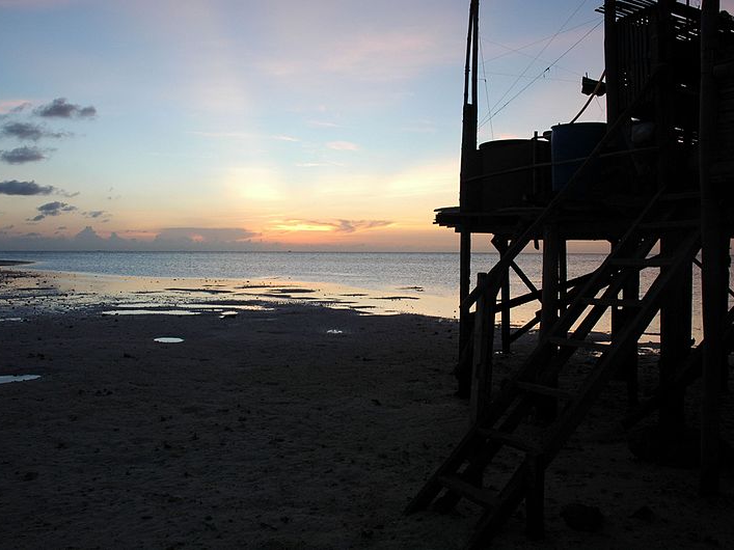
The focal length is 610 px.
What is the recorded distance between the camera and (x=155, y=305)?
30.0 metres

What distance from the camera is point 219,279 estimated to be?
199 feet

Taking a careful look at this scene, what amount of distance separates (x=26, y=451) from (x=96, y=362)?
641 cm

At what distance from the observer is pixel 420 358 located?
15.9m

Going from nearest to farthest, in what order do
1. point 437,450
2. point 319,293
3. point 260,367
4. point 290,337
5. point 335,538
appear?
point 335,538 < point 437,450 < point 260,367 < point 290,337 < point 319,293

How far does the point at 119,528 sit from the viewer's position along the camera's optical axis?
20.0ft

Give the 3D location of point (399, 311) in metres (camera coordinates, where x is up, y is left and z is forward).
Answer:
(-1.79, -1.56, 29.39)

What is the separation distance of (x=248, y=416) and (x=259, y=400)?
114 centimetres

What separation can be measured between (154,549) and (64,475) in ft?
8.17

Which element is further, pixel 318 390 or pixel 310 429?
pixel 318 390

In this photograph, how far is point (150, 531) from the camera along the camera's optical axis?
237 inches

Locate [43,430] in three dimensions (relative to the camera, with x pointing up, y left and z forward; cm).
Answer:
(-233, 485, 928)

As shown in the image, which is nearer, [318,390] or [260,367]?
[318,390]

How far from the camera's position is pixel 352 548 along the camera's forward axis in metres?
5.63

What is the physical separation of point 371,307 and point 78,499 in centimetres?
2476

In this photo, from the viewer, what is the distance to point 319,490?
709cm

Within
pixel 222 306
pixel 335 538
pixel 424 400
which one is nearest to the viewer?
pixel 335 538

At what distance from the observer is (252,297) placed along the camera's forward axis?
122 feet

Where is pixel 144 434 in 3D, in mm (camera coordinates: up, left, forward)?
(-2382, 3314, 9204)

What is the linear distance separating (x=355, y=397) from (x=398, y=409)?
3.77 ft

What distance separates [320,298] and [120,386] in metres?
25.0

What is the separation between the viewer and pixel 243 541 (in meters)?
5.83
